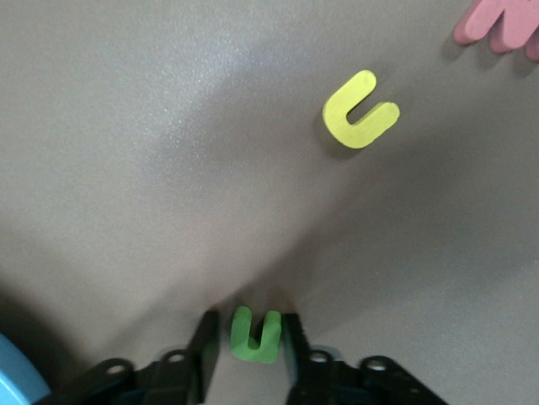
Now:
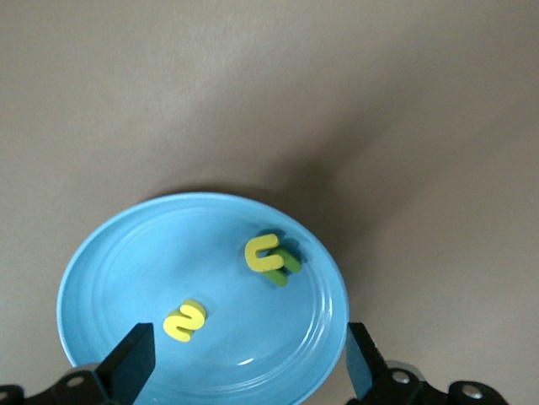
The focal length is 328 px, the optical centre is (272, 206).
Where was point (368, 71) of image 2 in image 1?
[45, 69]
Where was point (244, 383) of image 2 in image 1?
out of view
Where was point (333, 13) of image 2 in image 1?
out of view
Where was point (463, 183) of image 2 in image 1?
[248, 245]
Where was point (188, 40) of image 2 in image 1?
out of view
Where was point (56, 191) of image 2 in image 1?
out of view
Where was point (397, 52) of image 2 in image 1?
[84, 37]
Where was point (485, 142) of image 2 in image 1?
[271, 180]
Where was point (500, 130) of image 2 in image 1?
[293, 161]
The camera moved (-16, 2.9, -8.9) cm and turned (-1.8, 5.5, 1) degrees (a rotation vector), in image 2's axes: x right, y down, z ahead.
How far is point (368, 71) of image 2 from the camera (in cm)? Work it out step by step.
Same point in image 1: (45, 69)
Lens distortion: small
Without the rotation = (45, 69) rotated by (1.8, -5.5, -1) degrees = (-12, 50)
Shift in x = -12 - 368 = -380 px
Pixels from centre = -12 - 272 = -284 px
Depth = (focal length × move right - pixels from centre × move ahead) / shift = (328 × (-16) - (-284) × (-8.9)) / (-380) = (-5248 - 2527.6) / (-380) = -7775.6 / (-380) = 20.5 cm
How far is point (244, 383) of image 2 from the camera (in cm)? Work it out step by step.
Same point in image 1: out of view, so can't triangulate
Depth by eye ≈ 26.1 cm
